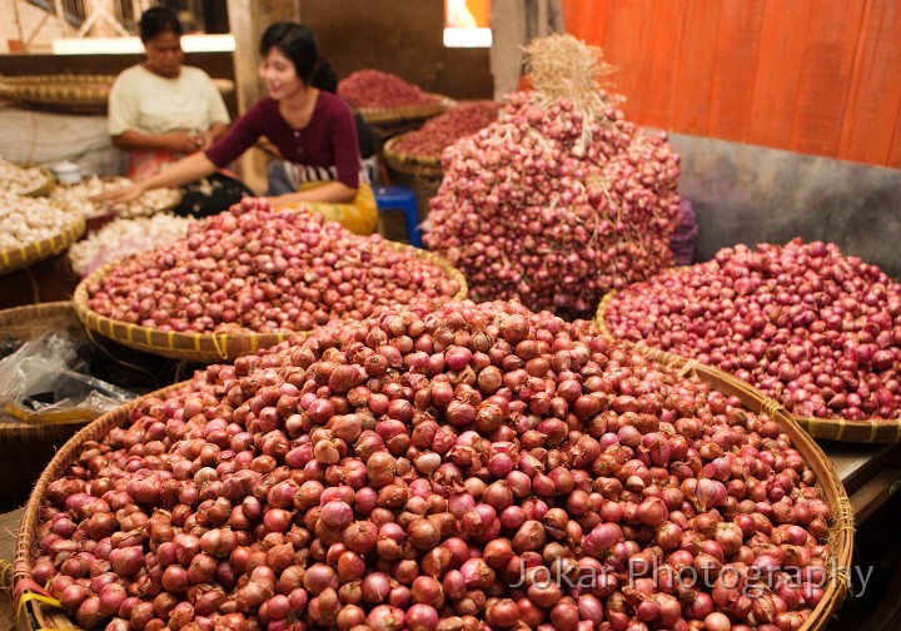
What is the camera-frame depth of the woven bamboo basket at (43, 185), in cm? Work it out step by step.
Edge pixels: (47, 169), (35, 197)
Real size across the view ≈ 17.4 cm
Size in the image = √((47 − 35)² + (197 − 169)²) = 30 px
Focal length ≈ 680 px
Depth = focal length × real size / size in the image = 680 × 17.4 / 30 = 394.4 cm
